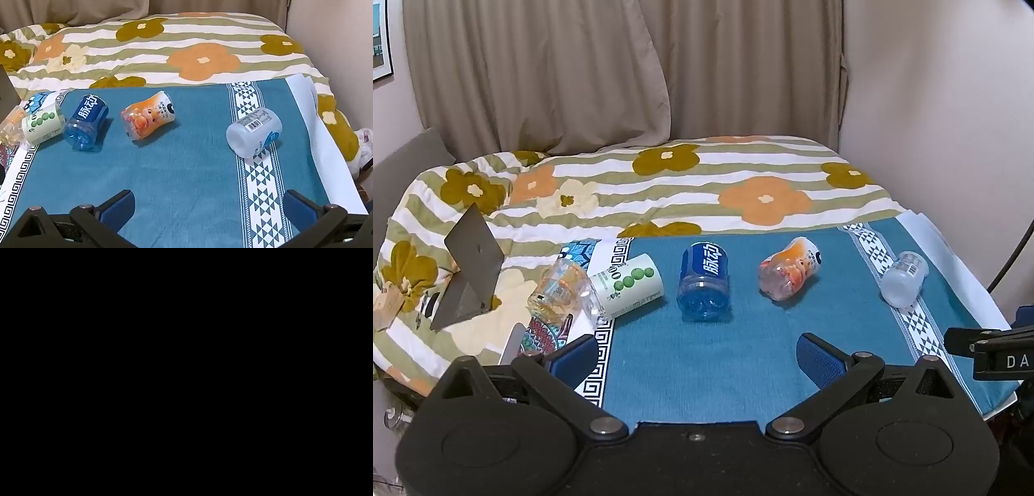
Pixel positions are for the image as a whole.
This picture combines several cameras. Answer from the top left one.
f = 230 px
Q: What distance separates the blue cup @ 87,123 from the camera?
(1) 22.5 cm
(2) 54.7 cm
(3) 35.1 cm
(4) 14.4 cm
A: (3)
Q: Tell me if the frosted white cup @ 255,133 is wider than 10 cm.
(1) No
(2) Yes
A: (1)
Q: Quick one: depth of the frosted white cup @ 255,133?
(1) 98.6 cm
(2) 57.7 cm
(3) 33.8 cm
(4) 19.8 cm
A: (3)
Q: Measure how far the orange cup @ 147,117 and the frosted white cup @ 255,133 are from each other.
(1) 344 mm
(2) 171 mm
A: (2)
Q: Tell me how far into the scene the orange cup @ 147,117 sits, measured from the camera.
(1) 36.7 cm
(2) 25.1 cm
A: (1)
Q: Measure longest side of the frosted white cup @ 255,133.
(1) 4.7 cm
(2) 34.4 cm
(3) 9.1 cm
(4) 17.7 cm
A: (3)
